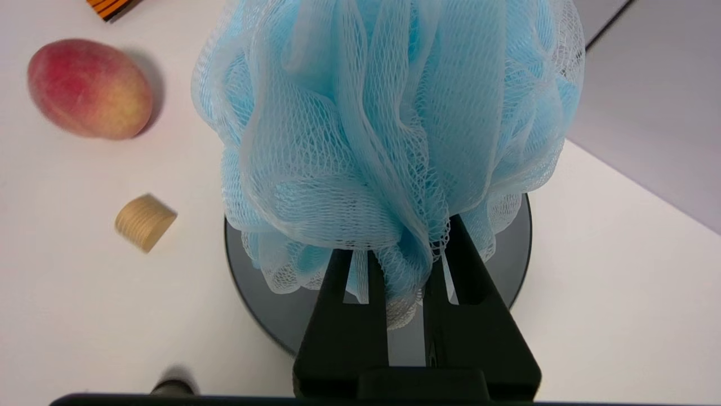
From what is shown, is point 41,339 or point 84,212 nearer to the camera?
point 41,339

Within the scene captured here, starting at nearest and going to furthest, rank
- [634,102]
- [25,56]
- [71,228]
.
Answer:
1. [634,102]
2. [71,228]
3. [25,56]

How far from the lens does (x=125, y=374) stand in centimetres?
26.5

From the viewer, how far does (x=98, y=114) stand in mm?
256

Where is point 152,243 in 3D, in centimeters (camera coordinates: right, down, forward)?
(-16.7, 2.8, 28.9)

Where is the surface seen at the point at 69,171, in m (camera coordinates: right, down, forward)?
(-0.248, -0.030, 0.306)

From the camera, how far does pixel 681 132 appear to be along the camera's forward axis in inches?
10.10

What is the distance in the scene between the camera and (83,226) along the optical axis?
29.4 cm

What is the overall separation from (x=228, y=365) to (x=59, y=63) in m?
0.235

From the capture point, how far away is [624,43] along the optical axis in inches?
9.10

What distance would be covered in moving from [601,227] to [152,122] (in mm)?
405

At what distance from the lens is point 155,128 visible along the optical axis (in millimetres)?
324

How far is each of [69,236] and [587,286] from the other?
42.2 cm

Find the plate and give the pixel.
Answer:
(265, 299)

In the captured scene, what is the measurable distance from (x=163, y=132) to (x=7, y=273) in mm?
157

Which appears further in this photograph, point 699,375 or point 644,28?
point 699,375

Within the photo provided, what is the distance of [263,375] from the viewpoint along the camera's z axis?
0.889 feet

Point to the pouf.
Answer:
(389, 129)

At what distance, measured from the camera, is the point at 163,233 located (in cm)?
29.7
